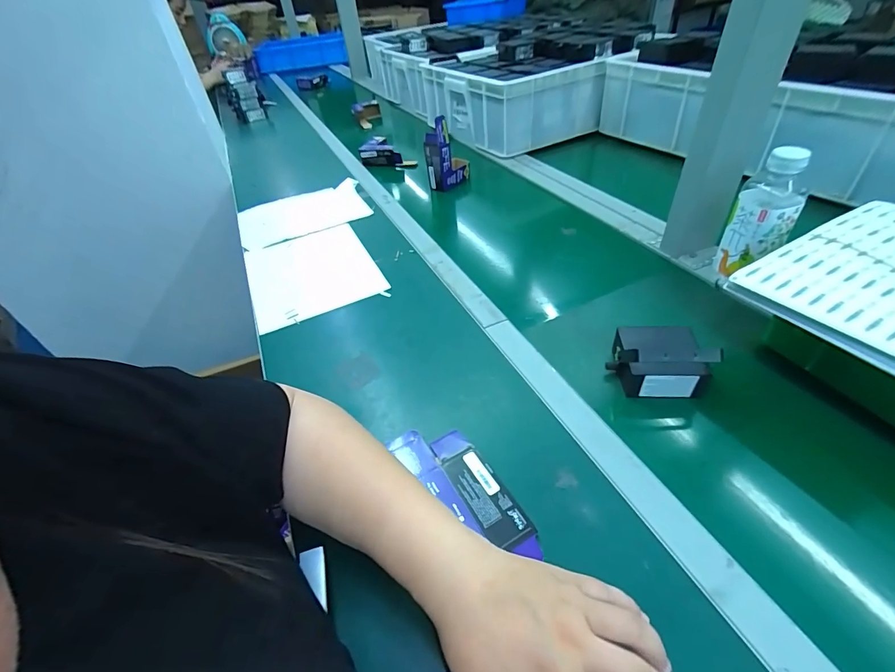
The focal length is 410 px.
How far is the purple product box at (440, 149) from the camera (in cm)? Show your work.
Edges: (437, 116), (452, 188)
Actual size ≈ 16.6 cm
Size in the image = sqrt((452 - 437)^2 + (188 - 116)^2) = 74 px
Depth = focal length * actual size / size in the image = 410 * 16.6 / 74 = 92.0 cm
